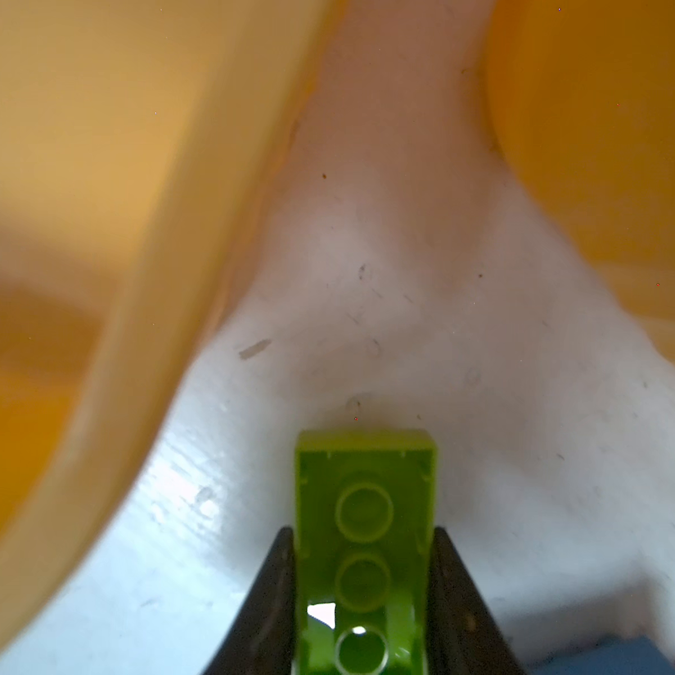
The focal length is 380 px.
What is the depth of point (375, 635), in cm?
8.1
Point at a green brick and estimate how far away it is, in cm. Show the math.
Location: (382, 598)
Edge pixels: (296, 552), (429, 552)
Size in pixels = 429 - 296 = 133 px
Physical size: about 2.9 cm
Depth = focal length * physical size / size in pixels = 380 * 2.9 / 133 = 8.3 cm
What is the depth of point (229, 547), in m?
0.099
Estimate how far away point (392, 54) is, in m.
0.091
